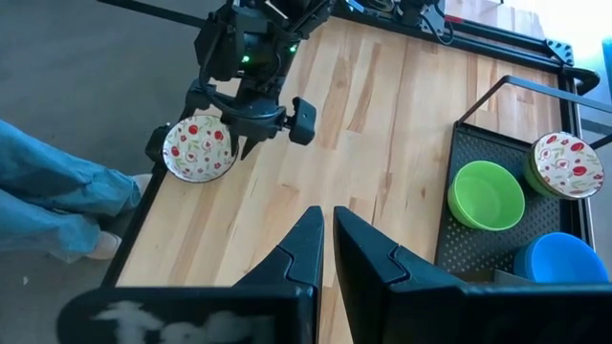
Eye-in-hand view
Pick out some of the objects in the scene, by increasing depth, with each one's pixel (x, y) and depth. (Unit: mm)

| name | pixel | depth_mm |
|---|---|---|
| blue bowl | [560, 257] | 507 |
| white floral bowl | [198, 148] | 523 |
| black dish rack | [459, 249] | 525 |
| green bowl | [483, 195] | 557 |
| white floral bowl | [570, 168] | 562 |

